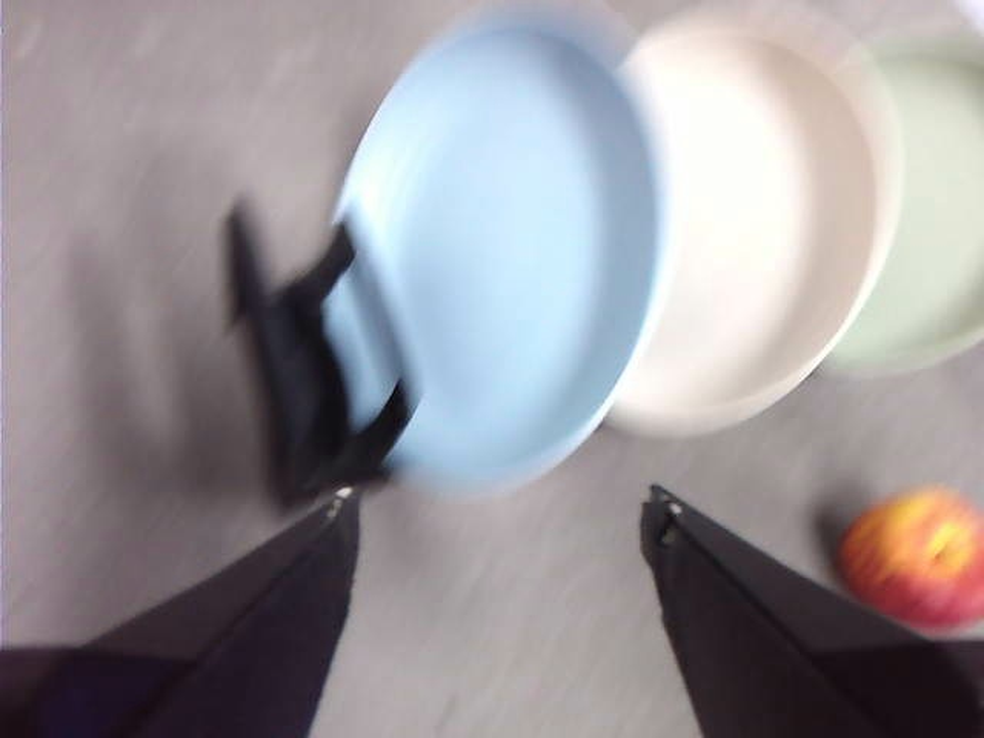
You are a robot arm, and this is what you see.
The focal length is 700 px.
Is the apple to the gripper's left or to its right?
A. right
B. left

A

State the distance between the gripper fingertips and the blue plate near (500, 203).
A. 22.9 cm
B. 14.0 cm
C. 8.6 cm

A

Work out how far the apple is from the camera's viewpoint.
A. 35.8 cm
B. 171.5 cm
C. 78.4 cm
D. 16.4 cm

A

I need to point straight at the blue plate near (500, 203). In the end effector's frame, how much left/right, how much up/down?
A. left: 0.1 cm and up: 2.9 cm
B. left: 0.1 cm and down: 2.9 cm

A

